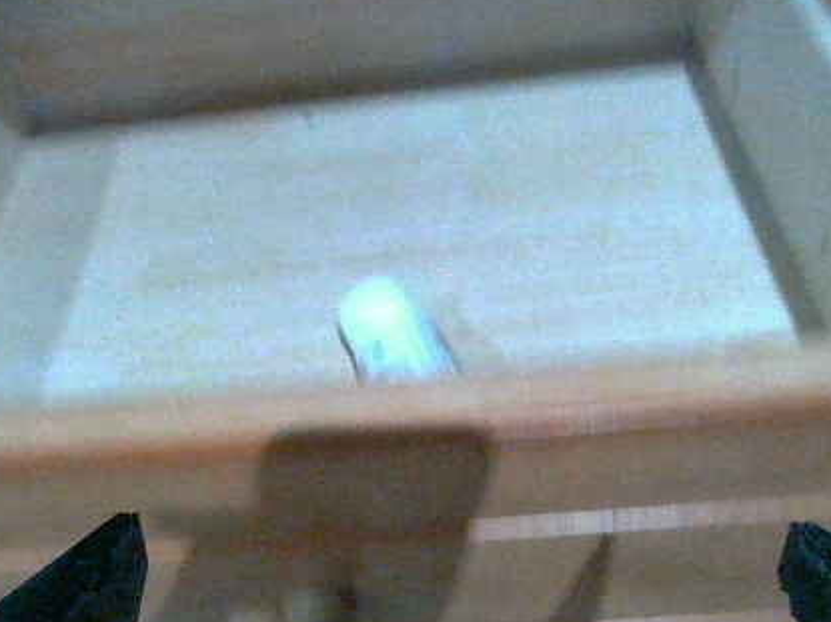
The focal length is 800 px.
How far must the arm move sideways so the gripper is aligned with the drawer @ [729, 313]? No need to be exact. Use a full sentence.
The lateral shift required before the jaws line up with the drawer @ [729, 313] is 13 cm to the right.

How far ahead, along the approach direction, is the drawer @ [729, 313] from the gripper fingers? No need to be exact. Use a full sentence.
Along where the gripper points, the separation between its tips and the drawer @ [729, 313] is 21 cm.

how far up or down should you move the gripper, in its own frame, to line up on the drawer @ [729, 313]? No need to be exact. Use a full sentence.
In gripper coordinates, the vertical correction needed to align with the drawer @ [729, 313] is 6 cm down.

